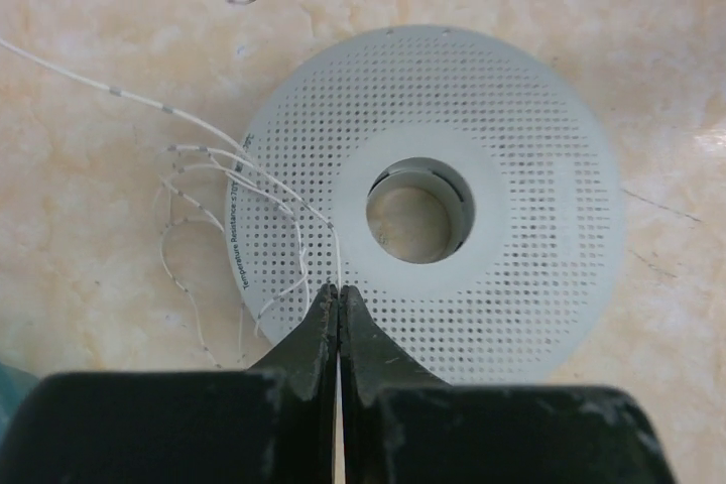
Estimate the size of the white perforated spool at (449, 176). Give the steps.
Physical size ~ 19.2 cm
Edges: (340, 44), (582, 337)
Apparent size = sqrt((582 - 340)**2 + (337 - 44)**2) = 380 px
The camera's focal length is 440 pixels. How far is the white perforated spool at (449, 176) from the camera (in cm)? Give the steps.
Distance = focal length * physical size / apparent size = 440 * 19.2 / 380 = 22.2 cm
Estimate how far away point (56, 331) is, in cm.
28.9
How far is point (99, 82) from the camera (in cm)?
30.8
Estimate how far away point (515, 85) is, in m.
0.22
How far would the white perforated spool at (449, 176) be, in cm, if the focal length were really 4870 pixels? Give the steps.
Distance = focal length * physical size / apparent size = 4870 * 19.2 / 380 = 246.1 cm
